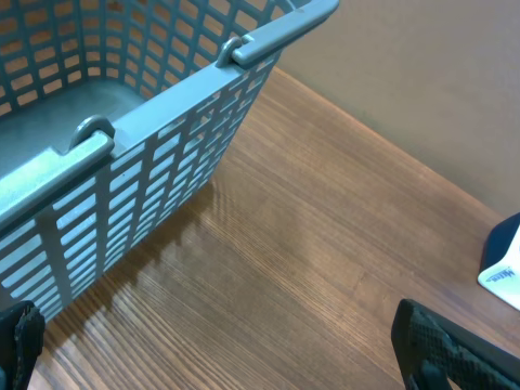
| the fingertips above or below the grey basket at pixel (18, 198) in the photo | Below |
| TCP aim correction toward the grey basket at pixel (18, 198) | Left by 66 millimeters, up by 20 millimeters |
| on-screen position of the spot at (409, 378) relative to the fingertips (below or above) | Below |
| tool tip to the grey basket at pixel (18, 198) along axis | 34 millimeters |
